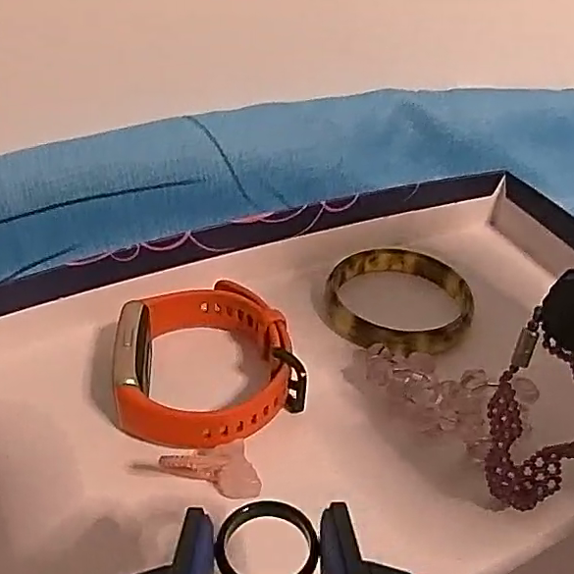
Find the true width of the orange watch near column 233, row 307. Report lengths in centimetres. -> Maybe 5.9 centimetres.
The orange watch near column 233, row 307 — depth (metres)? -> 0.227 metres from the camera.
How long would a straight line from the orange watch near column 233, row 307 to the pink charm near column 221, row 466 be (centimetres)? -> It comes to 6.9 centimetres.
